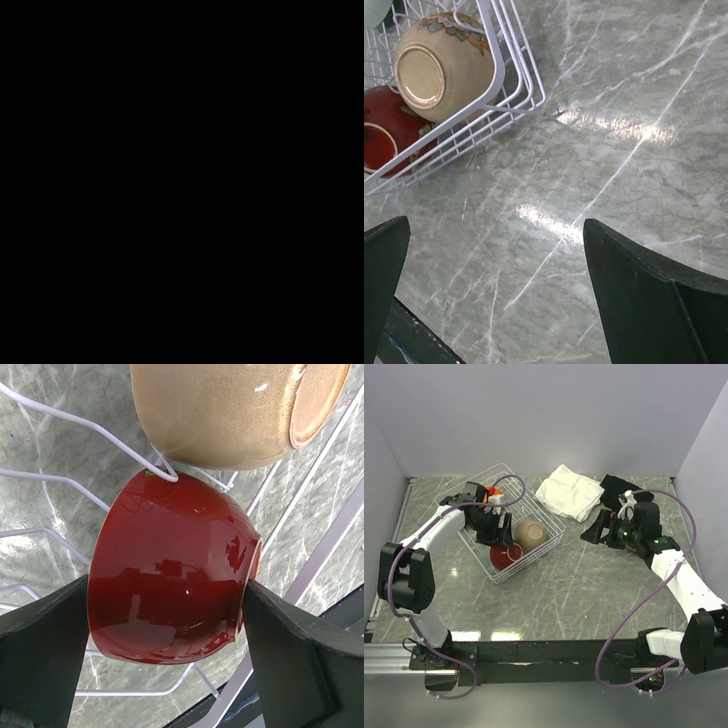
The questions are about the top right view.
How far ahead along the tool axis is the rack at x=501, y=74 from the TCP?
a) 12.1 cm b) 3.7 cm c) 2.0 cm d) 6.7 cm
Answer: a
